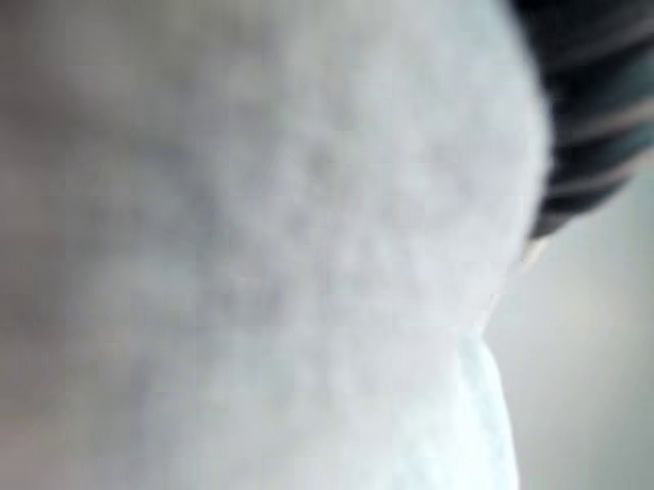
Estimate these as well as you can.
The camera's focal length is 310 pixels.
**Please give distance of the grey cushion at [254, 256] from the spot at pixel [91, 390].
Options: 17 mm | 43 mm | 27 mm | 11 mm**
43 mm

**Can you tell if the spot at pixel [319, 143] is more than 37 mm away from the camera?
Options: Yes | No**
Yes

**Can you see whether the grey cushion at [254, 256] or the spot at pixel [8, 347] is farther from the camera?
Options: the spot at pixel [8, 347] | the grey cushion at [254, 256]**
the grey cushion at [254, 256]

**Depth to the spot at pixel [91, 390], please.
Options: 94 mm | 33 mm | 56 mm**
56 mm

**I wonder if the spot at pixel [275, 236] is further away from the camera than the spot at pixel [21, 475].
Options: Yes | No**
Yes

